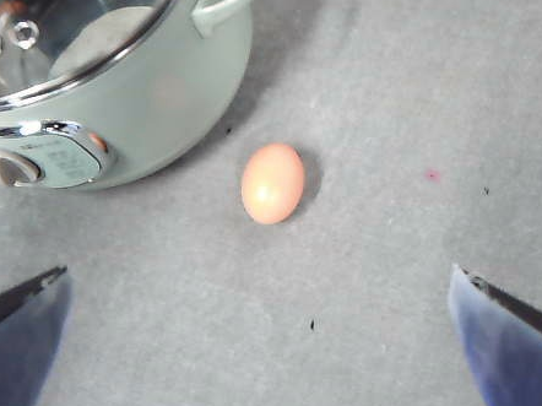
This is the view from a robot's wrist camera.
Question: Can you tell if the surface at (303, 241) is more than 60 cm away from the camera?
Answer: no

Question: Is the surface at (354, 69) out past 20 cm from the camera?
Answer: yes

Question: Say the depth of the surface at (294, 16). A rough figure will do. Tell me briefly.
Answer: Looking through the camera, the surface at (294, 16) is about 46 cm away.

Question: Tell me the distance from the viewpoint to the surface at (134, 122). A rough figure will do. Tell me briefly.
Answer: The z-distance from the camera to the surface at (134, 122) is 35 cm.

